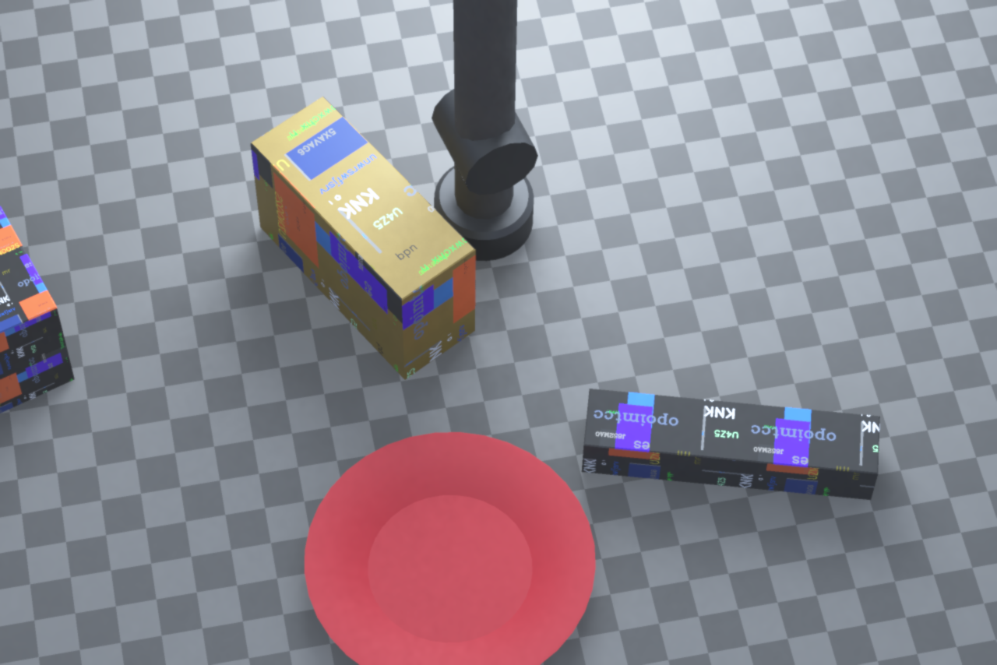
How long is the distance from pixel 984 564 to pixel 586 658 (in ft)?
0.905

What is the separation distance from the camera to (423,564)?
175.6 centimetres

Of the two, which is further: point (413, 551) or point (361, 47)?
point (361, 47)

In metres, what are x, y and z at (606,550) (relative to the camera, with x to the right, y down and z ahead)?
(0.072, 0.146, 1.767)

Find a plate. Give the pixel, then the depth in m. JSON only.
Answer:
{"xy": [449, 555], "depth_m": 1.759}

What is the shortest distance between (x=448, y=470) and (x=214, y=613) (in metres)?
0.184

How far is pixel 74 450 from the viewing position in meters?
1.803

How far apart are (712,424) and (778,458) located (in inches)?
1.97

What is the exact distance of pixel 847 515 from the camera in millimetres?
1783

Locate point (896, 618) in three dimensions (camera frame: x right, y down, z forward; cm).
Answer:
(26.2, 18.8, 174.3)

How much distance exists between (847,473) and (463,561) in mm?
262

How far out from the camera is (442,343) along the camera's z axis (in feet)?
6.017

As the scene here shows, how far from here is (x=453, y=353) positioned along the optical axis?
184.7 cm

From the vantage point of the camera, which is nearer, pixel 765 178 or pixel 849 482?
pixel 849 482

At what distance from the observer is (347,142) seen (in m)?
1.813

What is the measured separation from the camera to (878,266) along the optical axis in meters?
1.889

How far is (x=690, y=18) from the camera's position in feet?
6.578
